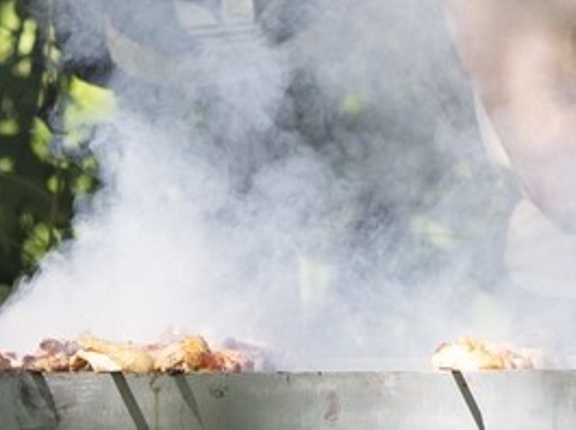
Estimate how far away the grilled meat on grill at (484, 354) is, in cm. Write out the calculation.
Edges: (430, 356), (538, 356)
Actual size: about 13.8 cm
Size in pixels = 538 - 430 = 108 px
Focal length: about 4320 px
Depth = focal length * actual size / size in pixels = 4320 * 13.8 / 108 = 552.0 cm
